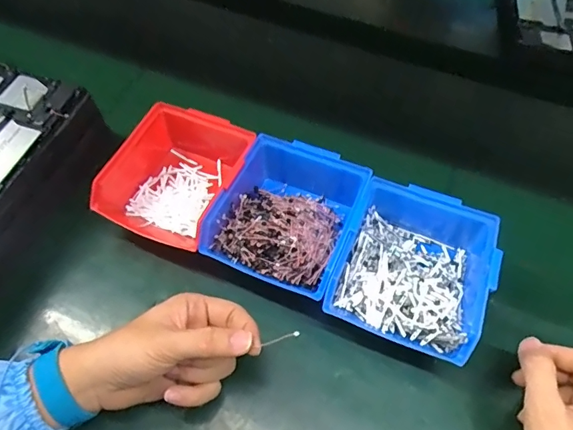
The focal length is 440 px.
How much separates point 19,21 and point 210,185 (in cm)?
58.3

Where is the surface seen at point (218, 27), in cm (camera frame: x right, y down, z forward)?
(-12.3, -33.9, 79.9)

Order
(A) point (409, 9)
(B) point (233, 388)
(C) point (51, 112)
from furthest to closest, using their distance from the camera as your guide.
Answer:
(A) point (409, 9), (C) point (51, 112), (B) point (233, 388)

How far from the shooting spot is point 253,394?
36.9 cm

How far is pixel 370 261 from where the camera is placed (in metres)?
0.40

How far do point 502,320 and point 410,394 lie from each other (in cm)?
11.3

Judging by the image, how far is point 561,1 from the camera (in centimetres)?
67.8

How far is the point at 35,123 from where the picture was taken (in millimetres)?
422

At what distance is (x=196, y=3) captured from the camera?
2.488ft

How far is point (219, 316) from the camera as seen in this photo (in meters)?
0.35

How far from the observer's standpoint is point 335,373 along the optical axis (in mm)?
383

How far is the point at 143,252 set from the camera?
1.486 ft

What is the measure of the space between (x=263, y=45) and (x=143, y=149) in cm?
43.0

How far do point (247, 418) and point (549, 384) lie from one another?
22.9 centimetres

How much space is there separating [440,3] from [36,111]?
2.806 feet

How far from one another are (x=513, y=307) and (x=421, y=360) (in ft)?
0.35

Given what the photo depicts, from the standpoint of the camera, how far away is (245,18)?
756mm

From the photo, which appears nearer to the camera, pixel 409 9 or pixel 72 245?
pixel 72 245

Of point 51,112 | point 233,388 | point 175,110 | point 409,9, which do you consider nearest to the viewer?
point 233,388

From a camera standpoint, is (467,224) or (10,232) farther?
(467,224)

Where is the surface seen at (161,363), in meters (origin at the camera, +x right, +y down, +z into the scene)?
(-0.088, 0.105, 0.312)

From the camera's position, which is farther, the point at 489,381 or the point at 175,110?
the point at 175,110

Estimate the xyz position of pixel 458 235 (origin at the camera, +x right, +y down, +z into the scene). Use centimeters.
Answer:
(17.5, 2.1, 45.0)
